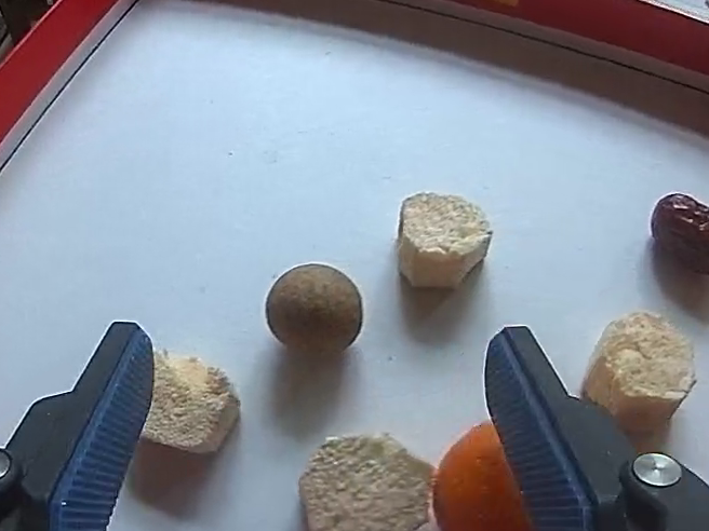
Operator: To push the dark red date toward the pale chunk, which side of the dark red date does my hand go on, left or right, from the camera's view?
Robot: right
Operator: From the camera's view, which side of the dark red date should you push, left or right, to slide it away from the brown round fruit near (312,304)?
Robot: left
